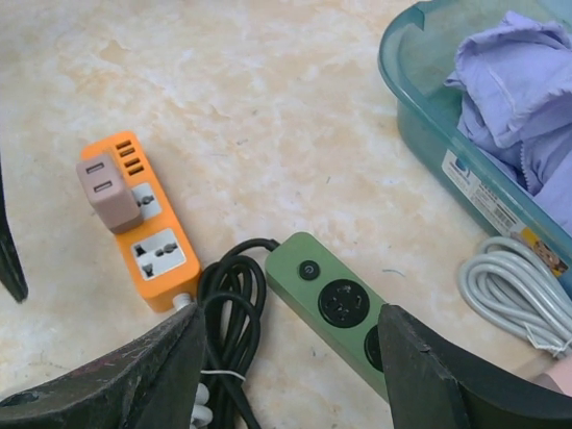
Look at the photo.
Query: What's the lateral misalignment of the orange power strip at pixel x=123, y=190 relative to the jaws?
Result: left by 12.2 centimetres
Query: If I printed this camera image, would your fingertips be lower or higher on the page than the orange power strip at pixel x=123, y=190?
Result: lower
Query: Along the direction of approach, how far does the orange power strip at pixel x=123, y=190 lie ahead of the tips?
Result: 15.4 centimetres
